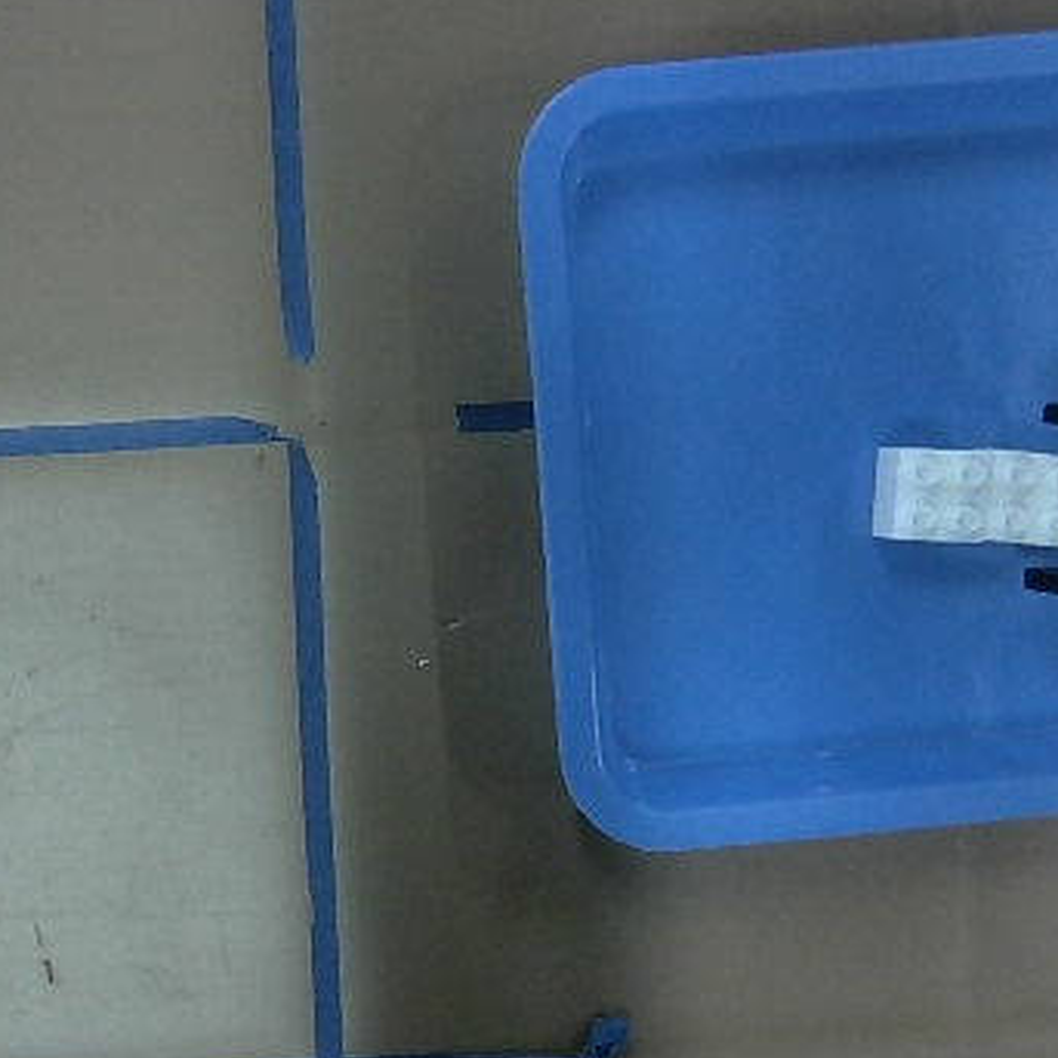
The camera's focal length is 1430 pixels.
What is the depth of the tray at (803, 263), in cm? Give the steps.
True size ≈ 26.7 cm
Edge pixels: (900, 47), (957, 823)
Apparent size = √((957 − 900)² + (823 − 47)²) = 778 px
Depth = focal length × true size ÷ apparent size = 1430 × 26.7 ÷ 778 = 49.1 cm
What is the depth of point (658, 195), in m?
0.51
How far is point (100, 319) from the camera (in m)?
0.51
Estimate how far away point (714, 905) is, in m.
0.53
